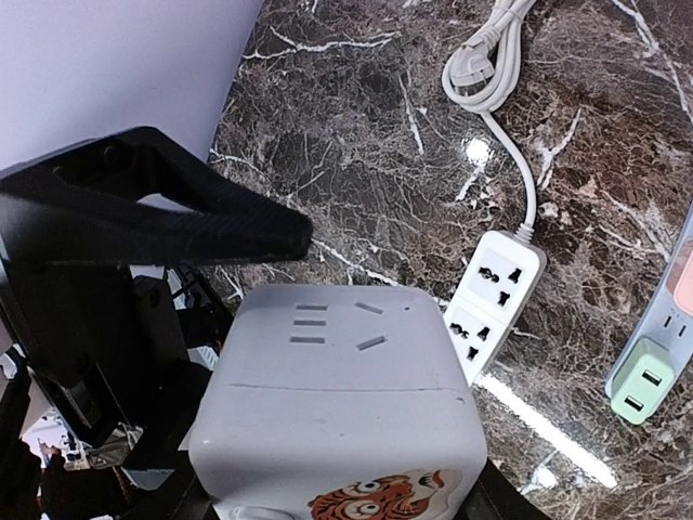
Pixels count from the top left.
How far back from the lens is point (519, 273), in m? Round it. 0.24 m.
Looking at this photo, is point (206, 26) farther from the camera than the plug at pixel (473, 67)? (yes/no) Yes.
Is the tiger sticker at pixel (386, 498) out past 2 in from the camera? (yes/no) Yes.
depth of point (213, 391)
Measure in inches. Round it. 3 in.
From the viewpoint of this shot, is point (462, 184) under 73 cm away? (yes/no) Yes.
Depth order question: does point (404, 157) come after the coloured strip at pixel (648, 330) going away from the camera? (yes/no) Yes.
